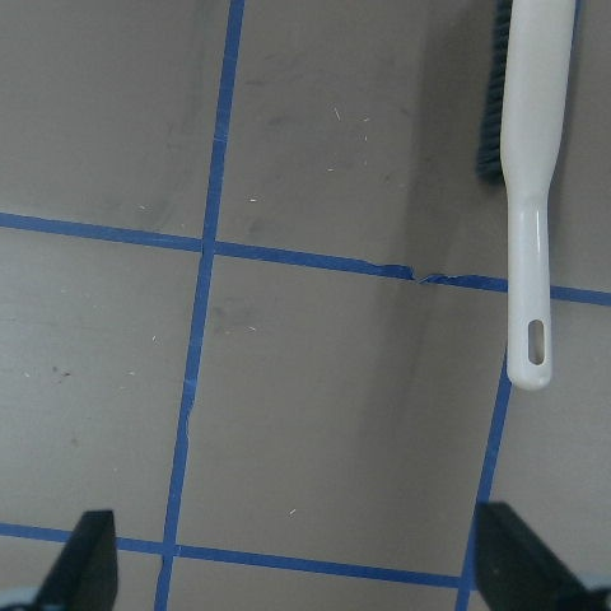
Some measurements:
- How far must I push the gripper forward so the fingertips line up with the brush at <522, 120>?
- 23.5 centimetres
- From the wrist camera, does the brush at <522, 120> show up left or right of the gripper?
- Right
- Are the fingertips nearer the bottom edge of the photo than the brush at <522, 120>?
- Yes
